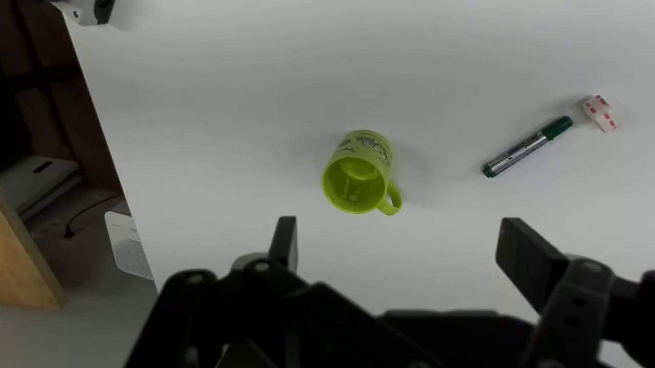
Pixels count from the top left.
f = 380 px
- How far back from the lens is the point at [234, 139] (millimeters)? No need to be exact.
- 607 mm.
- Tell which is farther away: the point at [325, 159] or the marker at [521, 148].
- The point at [325, 159].
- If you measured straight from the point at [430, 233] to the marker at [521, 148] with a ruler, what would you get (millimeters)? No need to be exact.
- 196 mm.
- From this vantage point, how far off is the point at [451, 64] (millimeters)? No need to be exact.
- 480 mm.
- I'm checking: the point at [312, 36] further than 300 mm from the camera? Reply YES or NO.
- YES.
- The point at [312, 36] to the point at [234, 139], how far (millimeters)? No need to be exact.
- 211 mm.
